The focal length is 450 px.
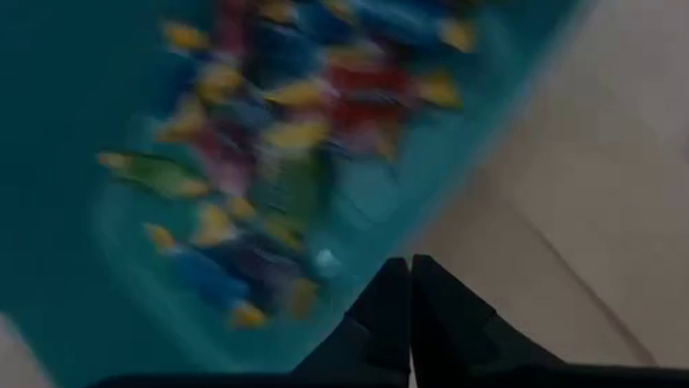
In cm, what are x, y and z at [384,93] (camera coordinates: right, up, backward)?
(1.4, 3.6, -16.2)

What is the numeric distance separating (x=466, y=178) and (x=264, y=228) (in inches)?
3.10

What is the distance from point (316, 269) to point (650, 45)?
0.135 metres

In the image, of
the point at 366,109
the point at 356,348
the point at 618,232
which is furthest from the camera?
the point at 366,109

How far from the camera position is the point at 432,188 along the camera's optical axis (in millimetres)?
159

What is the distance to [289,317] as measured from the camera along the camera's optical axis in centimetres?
17.7

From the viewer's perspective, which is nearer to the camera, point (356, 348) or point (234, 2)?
point (356, 348)

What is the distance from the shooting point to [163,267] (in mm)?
200

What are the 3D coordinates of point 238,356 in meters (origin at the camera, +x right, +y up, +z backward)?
(-0.043, -0.066, -0.185)

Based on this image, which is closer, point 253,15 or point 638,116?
point 638,116

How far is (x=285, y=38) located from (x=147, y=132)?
7.7cm

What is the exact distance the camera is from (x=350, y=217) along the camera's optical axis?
166mm

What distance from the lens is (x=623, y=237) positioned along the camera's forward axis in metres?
0.137

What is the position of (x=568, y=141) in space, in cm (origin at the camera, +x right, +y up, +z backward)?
(7.4, 1.7, -14.5)

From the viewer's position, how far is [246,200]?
0.180 meters

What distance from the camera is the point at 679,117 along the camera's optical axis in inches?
5.28

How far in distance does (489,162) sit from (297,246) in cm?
7.7

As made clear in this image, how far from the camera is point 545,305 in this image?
0.473 ft

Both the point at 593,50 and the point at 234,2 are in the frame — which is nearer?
the point at 593,50

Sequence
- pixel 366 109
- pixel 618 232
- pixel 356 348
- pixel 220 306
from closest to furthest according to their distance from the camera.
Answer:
pixel 356 348 → pixel 618 232 → pixel 366 109 → pixel 220 306

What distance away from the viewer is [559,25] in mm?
147

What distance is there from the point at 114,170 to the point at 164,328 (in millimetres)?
75
